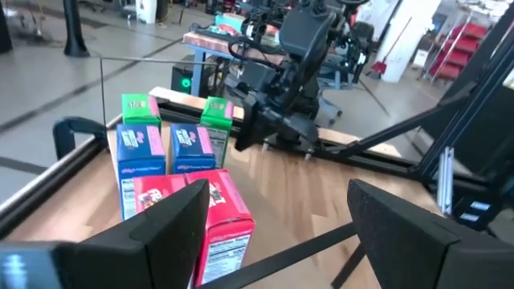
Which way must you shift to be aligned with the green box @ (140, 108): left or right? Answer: left
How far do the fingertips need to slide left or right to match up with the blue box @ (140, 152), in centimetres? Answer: left 12.2 centimetres
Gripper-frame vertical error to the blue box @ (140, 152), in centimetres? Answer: down 3.3 centimetres
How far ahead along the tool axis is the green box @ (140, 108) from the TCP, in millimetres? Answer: 210 millimetres
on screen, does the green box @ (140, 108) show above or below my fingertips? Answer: above
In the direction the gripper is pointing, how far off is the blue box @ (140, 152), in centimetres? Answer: 13.0 centimetres
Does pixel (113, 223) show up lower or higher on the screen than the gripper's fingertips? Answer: lower
